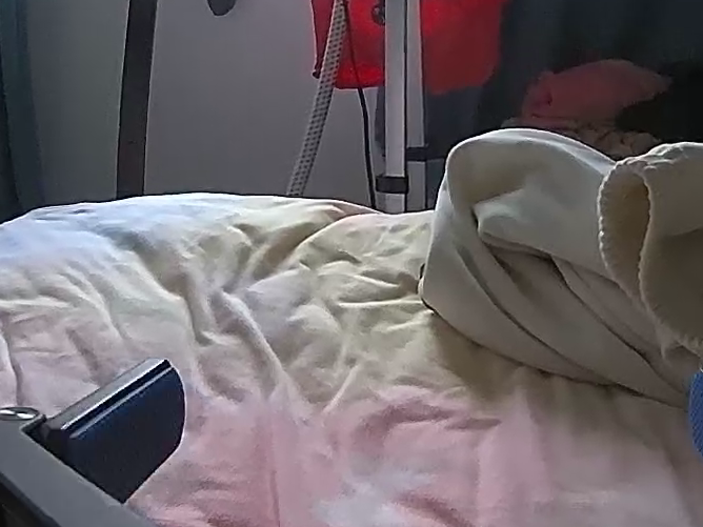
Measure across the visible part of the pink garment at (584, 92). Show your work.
Physical span ≈ 30.6 cm
Opposite edges: (524, 101), (668, 82)
Span in pixels = sqrt((668 - 524)^2 + (101 - 82)^2) = 145 px
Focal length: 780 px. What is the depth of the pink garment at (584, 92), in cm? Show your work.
Distance from the camera = focal length * physical span / span in pixels = 780 * 30.6 / 145 = 164.6 cm
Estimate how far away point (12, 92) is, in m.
1.73
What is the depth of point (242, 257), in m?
0.60
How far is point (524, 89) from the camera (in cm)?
170.0
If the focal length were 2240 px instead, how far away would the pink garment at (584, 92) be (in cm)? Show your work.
Distance from the camera = focal length * physical span / span in pixels = 2240 * 30.6 / 145 = 472.7 cm
